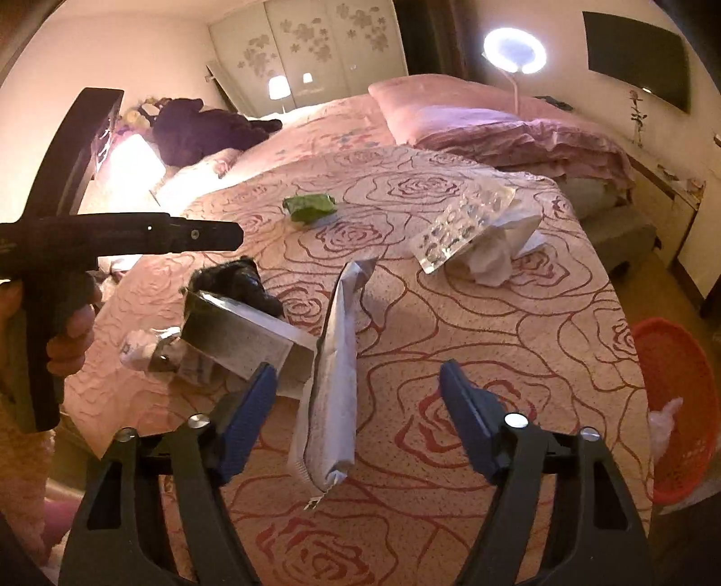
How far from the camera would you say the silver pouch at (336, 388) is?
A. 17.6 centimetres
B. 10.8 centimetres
B.
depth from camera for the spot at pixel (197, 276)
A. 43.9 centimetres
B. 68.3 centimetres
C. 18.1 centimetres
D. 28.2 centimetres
C.
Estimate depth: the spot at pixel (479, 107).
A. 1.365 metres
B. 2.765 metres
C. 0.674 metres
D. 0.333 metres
C.
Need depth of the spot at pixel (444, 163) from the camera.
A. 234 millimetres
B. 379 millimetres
B.
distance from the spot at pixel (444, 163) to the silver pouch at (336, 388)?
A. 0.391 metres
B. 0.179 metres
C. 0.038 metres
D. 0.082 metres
A.
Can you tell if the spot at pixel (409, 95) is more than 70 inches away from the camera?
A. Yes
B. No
B.
